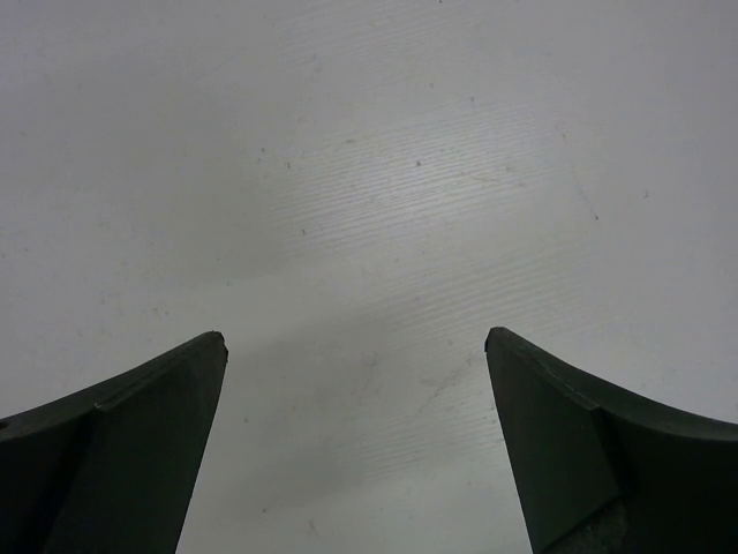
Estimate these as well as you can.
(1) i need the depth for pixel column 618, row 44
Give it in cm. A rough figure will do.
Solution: 30
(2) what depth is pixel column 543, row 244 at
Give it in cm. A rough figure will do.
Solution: 30
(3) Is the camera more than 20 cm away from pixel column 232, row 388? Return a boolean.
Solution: True
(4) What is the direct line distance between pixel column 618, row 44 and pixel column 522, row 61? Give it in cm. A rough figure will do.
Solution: 7
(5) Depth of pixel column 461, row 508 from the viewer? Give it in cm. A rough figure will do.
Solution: 31
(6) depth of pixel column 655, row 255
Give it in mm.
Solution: 305
